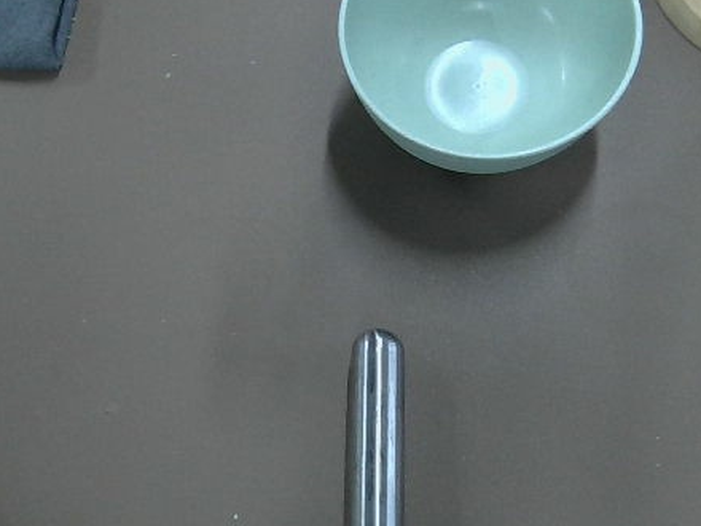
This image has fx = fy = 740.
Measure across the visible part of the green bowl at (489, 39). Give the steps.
Actual size ≈ 13.0 cm
Edge pixels: (341, 50), (639, 50)
Size in the image = 639 − 341 = 298 px
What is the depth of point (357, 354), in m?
0.336
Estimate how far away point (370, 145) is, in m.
0.379
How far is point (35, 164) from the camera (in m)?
0.391
